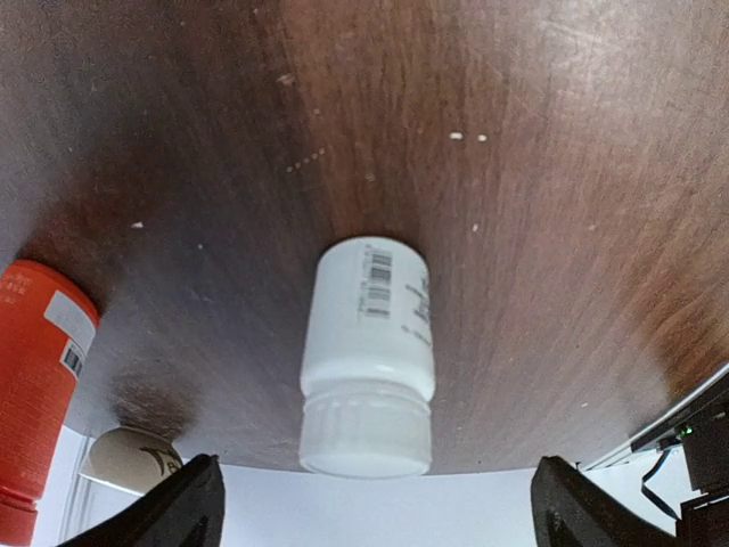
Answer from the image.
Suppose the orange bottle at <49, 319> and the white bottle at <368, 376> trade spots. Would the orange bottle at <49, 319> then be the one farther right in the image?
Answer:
yes
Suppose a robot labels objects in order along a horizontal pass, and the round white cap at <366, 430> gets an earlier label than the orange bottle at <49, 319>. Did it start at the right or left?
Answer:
right
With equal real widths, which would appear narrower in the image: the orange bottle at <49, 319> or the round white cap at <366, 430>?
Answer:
the orange bottle
